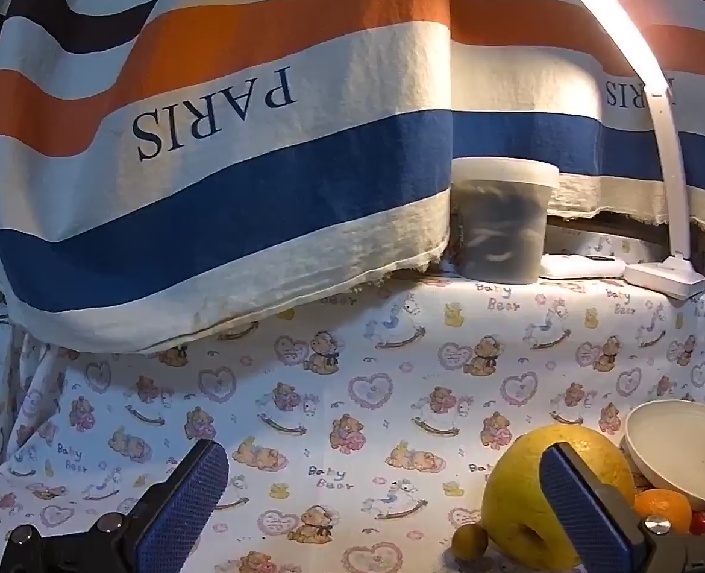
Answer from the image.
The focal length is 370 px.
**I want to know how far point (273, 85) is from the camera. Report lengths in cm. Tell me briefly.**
Maybe 23.7 centimeters.

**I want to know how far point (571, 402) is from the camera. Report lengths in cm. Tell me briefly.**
Maybe 29.2 centimeters.

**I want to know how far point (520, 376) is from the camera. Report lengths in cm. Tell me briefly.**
Maybe 28.9 centimeters.

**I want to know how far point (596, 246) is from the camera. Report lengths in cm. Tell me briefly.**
Maybe 38.4 centimeters.

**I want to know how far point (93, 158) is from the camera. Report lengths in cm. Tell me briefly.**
Maybe 20.5 centimeters.

